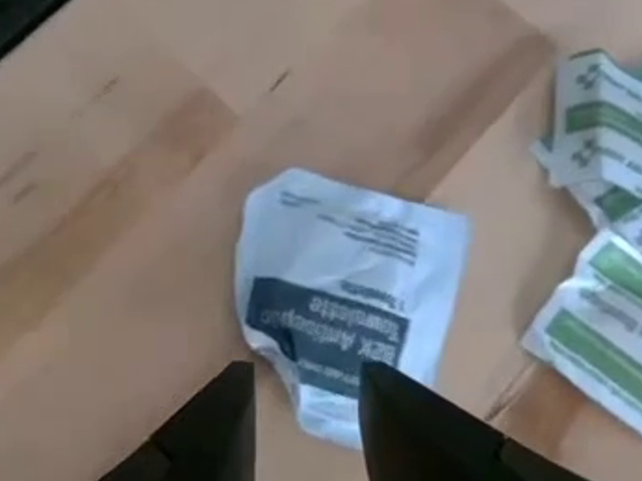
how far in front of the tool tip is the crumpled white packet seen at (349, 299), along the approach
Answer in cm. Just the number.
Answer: 2.3
